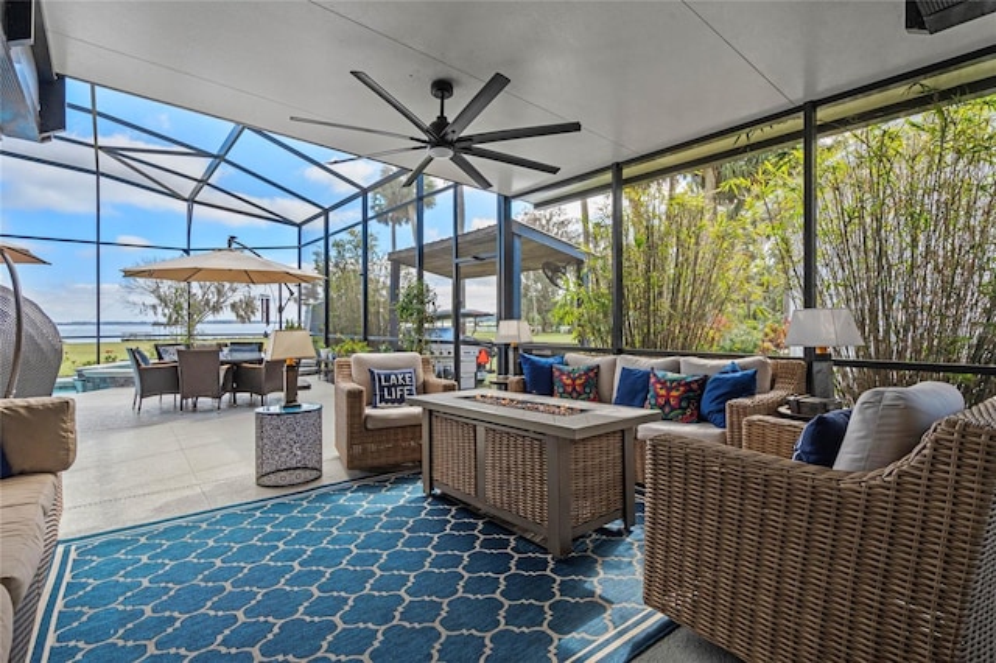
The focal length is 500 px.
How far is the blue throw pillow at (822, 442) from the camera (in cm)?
163.0
